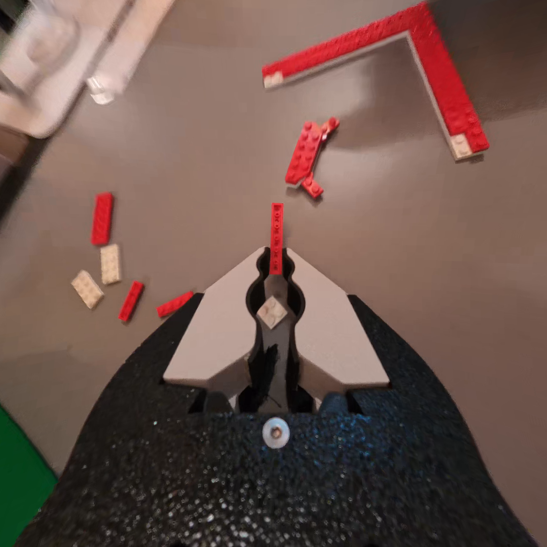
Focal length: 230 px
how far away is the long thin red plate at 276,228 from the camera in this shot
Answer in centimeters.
About 15.2 centimeters from the camera.
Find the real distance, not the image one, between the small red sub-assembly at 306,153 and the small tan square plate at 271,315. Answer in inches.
About 4.6 inches.
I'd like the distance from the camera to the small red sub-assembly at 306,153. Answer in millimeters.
Around 166 millimeters.
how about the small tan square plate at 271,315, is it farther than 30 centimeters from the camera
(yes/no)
no
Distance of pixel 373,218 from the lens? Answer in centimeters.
15.6 centimeters.
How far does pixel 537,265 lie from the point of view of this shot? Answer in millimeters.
That's 128 millimeters.
